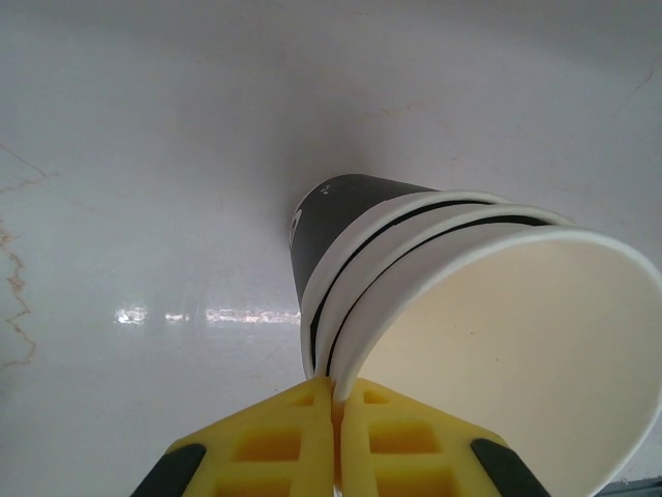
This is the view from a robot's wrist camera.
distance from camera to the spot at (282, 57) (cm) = 19.6
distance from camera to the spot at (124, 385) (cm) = 22.6
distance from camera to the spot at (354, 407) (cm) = 7.5
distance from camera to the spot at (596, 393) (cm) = 11.2
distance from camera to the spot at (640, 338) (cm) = 10.0
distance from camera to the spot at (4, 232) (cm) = 18.7
